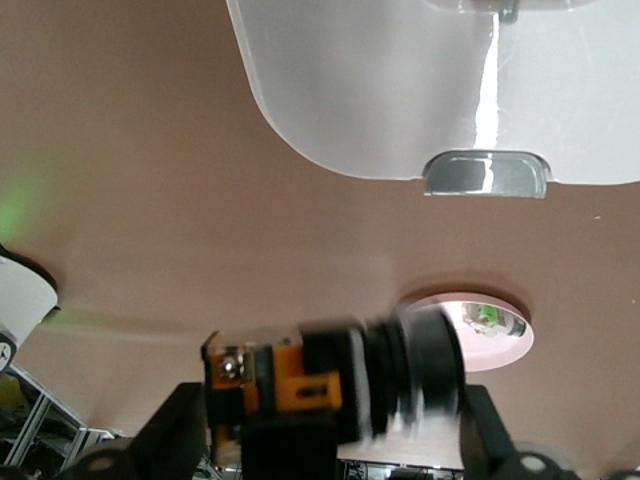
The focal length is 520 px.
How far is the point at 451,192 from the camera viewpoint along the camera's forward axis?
279 millimetres

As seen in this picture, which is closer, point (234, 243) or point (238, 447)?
point (238, 447)

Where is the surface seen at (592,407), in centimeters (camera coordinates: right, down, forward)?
(45.4, 27.9, 82.8)

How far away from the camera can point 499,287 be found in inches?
23.76

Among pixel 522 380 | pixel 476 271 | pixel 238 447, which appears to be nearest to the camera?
pixel 238 447

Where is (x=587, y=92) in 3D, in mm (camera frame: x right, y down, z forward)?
(121, -67, 222)

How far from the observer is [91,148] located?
1.710 feet

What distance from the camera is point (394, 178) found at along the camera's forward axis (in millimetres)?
283

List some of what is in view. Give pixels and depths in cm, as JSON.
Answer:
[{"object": "switch", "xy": [334, 378], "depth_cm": 14.5}]

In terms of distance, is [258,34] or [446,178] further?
[446,178]

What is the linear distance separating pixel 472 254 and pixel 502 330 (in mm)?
137

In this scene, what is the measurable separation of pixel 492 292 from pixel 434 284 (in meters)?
0.073

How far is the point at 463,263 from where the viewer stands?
578 mm

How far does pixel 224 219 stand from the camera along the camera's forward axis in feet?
1.894

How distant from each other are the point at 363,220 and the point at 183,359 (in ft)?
1.608

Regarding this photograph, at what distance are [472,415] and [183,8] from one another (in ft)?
1.188

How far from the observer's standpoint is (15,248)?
0.688 metres

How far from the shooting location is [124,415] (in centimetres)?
116.6
